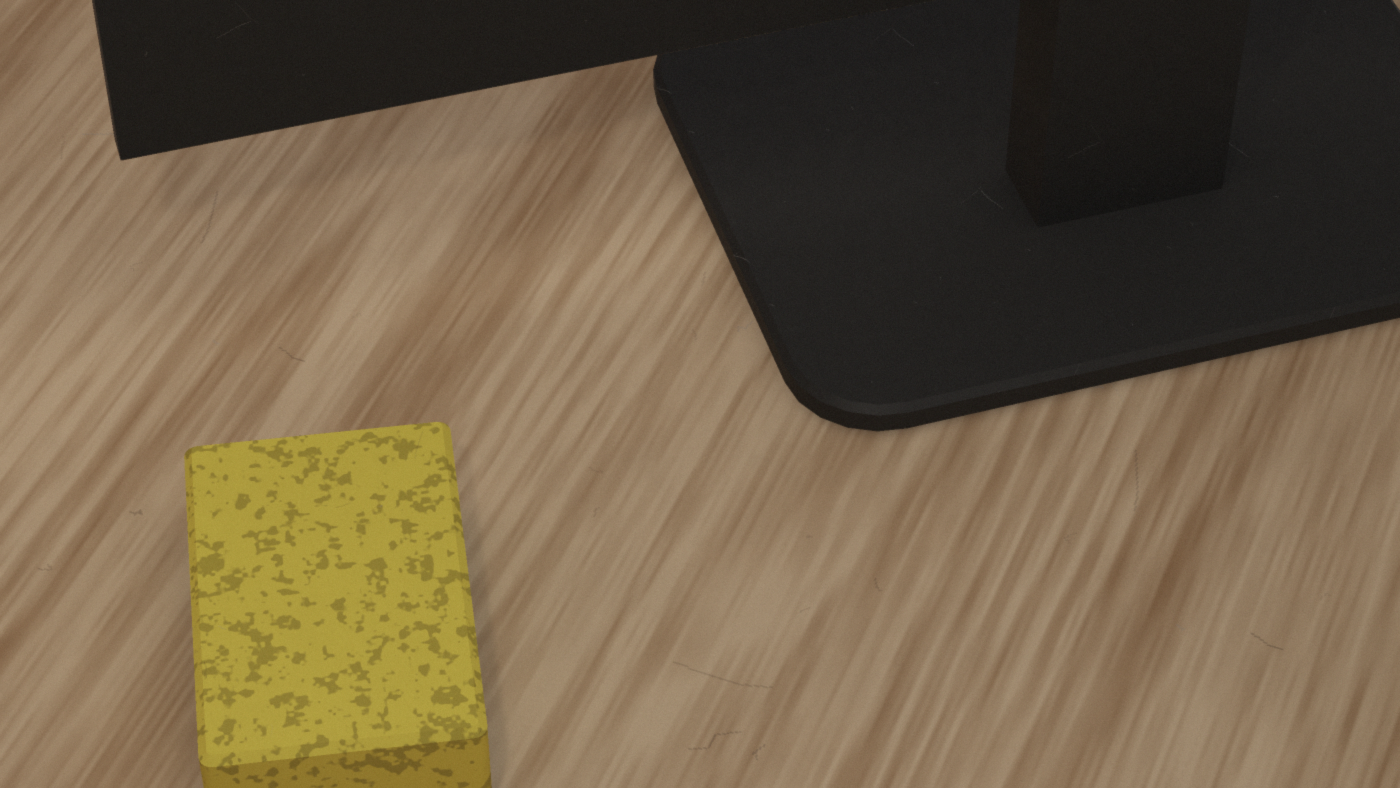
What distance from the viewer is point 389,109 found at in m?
0.97

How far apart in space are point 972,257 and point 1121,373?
0.06 m

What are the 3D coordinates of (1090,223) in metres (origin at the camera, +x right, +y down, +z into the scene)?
(0.108, -0.047, 0.927)

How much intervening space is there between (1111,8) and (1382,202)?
0.362ft

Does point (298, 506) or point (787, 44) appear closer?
point (298, 506)

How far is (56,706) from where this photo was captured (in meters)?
0.82

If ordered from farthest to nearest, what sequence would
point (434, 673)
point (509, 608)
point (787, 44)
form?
point (787, 44) > point (509, 608) > point (434, 673)

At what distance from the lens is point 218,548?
0.81 meters

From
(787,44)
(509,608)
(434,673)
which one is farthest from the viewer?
(787,44)

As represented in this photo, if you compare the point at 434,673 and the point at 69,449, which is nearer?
the point at 434,673

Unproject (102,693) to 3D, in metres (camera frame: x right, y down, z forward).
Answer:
(-0.146, 0.073, 0.823)

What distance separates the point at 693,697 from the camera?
0.82 m

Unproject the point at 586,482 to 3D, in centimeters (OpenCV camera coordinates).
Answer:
(-2.9, 2.3, 87.2)

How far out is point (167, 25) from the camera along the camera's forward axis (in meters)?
0.82

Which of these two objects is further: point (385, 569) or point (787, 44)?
point (787, 44)

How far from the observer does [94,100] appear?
3.209ft

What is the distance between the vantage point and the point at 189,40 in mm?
827

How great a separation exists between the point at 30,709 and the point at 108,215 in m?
0.18

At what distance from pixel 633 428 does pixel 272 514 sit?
11.2 centimetres

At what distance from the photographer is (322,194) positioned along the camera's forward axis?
95.0cm

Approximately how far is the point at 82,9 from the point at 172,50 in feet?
0.62

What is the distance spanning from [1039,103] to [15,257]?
285 millimetres

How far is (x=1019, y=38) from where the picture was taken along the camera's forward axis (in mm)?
906
